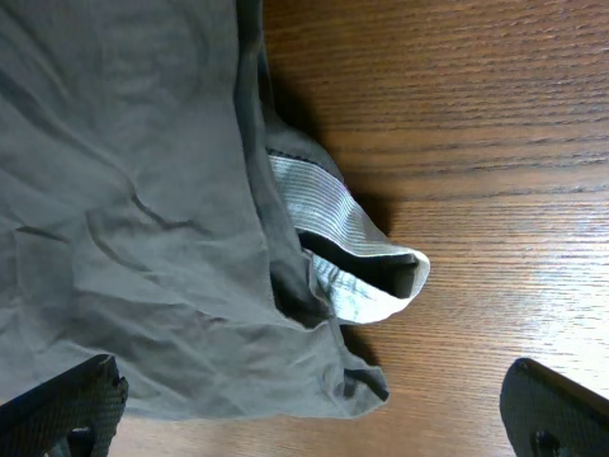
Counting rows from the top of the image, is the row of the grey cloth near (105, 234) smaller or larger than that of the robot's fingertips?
The row number is smaller for the grey cloth near (105, 234).
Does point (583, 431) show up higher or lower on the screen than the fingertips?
In the frame, point (583, 431) appears lower than the fingertips.
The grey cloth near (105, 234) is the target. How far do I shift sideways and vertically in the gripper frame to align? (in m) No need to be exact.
Move 0.11 m left and 0.02 m down.
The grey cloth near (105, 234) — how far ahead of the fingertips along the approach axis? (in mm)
121 mm.
